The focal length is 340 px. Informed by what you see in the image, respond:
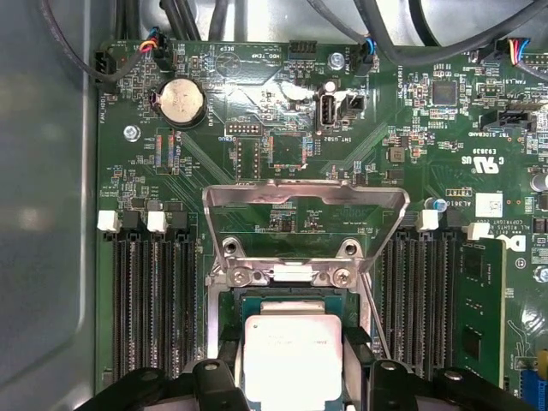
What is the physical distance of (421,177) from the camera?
0.161 metres

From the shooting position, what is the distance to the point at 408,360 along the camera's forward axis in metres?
0.159

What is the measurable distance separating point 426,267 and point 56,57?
0.591ft

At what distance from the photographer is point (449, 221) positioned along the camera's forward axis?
0.468 feet

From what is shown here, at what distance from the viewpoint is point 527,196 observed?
0.529 ft

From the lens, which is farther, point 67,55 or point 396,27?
point 396,27

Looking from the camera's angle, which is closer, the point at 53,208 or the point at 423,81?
the point at 53,208

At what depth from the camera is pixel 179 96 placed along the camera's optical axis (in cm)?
15.3

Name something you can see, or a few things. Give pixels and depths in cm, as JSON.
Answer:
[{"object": "cpu", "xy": [291, 351], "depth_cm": 14.3}]

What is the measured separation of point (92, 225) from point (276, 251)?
0.282ft

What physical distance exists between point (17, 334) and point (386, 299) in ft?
0.481

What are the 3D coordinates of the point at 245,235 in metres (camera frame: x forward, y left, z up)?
(0.159, 0.013, -0.012)

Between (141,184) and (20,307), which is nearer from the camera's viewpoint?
(20,307)

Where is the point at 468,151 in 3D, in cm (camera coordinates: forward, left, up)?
(16.1, -9.3, 2.8)

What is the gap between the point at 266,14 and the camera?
17.3 cm

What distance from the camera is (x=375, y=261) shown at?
160 mm

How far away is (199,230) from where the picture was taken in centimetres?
15.9

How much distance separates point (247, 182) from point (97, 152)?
72mm
